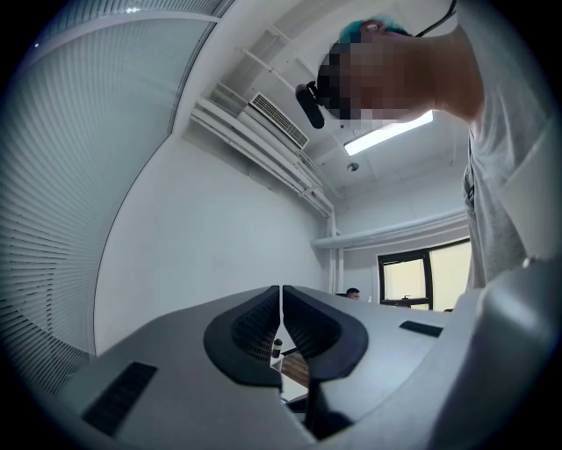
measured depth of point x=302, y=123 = 167.4 centimeters
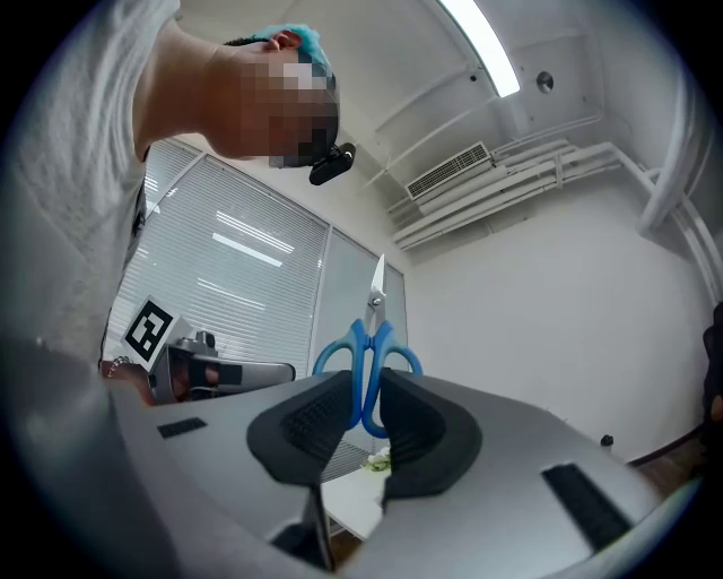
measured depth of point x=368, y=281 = 152.0 centimeters
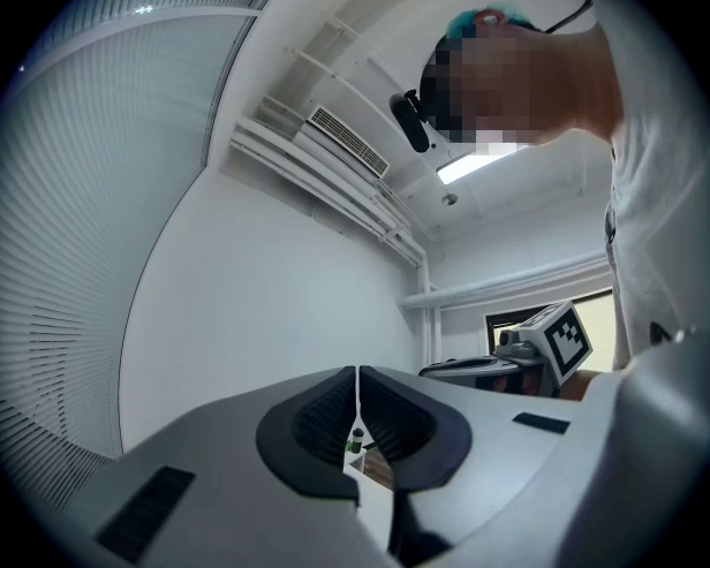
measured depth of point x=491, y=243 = 203.8 centimeters
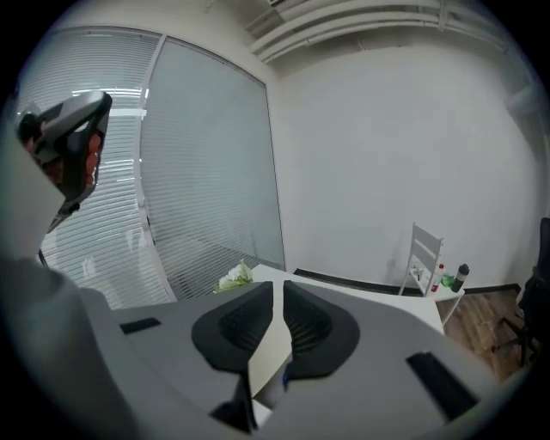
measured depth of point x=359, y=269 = 111.8 centimeters
